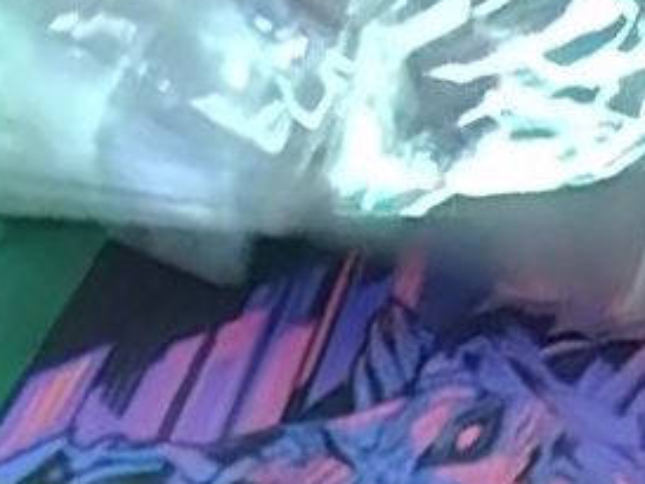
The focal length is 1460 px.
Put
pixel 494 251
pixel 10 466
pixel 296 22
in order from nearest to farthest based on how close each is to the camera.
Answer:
1. pixel 10 466
2. pixel 494 251
3. pixel 296 22

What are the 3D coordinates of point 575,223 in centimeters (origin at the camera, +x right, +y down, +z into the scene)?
(10.6, -0.8, 60.5)

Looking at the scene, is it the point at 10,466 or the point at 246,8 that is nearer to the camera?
the point at 10,466

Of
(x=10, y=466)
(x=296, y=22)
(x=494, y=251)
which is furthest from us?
(x=296, y=22)

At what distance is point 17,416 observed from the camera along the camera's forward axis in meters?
0.588

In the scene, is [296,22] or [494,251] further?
[296,22]

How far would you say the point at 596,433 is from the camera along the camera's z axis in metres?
0.561

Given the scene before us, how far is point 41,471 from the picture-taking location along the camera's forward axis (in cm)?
56.3

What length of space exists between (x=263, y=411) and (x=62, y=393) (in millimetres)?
81

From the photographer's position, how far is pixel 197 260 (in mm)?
648

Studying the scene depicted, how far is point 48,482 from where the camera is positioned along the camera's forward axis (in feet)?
1.840

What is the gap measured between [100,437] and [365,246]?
13.3cm

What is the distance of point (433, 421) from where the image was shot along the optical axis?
0.573 metres

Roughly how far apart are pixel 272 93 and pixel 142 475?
0.624 feet

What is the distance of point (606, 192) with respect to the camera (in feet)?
1.949

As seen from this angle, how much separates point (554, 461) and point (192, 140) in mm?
193

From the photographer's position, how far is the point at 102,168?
614 mm

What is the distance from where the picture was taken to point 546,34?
0.670 metres

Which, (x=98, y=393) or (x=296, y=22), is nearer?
(x=98, y=393)

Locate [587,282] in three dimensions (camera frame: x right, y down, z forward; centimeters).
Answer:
(11.2, 1.7, 61.5)

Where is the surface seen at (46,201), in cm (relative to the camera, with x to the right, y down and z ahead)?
(-11.5, -1.7, 64.1)

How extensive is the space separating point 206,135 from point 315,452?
13.5 cm

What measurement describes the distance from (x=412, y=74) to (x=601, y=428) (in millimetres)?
204
